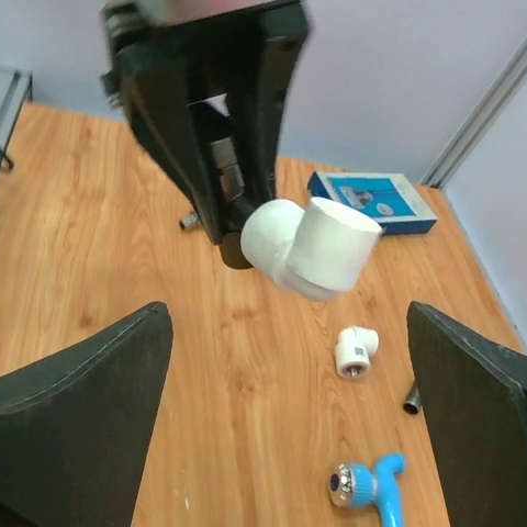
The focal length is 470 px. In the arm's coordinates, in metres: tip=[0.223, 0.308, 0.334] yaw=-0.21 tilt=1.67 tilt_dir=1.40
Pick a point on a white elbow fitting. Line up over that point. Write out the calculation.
White elbow fitting: pixel (358, 339)
Spot straight below the gripper: below the picture
Error right in the picture ~ 0.195 m
Error up in the picture ~ 0.229 m
Picture right, in the arm's axes = (cos(yaw), sin(yaw)) = (cos(-0.21), sin(-0.21)) = (0.978, -0.208)
Picture up, in the arm's axes = (-sin(yaw), cos(yaw)) = (0.208, 0.978)
Move = error right * picture right + error up * picture up = 0.195 * (0.978, -0.208) + 0.229 * (0.208, 0.978) = (0.238, 0.183) m
Target = tip + move = (0.223, 0.308) + (0.238, 0.183) = (0.461, 0.491) m
Distance to move = sqrt(0.238**2 + 0.183**2) = 0.300 m
Lined up before the move (within 0.02 m)? 0.300 >= 0.02, so no
